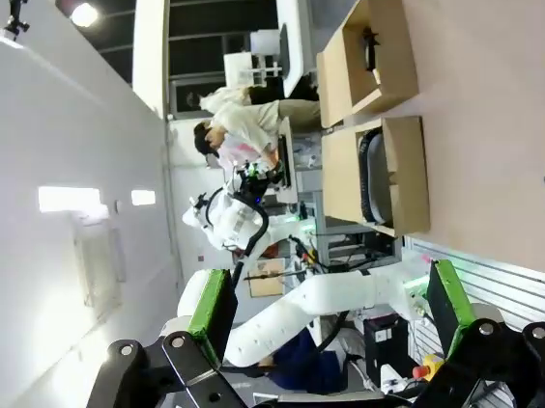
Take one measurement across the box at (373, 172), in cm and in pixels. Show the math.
Actual size ≈ 23.8 cm
Edge pixels: (369, 122), (379, 231)
Size in pixels = √((379 - 369)² + (231 - 122)²) = 109 px
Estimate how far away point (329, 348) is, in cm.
259.7
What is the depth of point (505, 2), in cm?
40.0
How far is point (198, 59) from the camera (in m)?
6.010
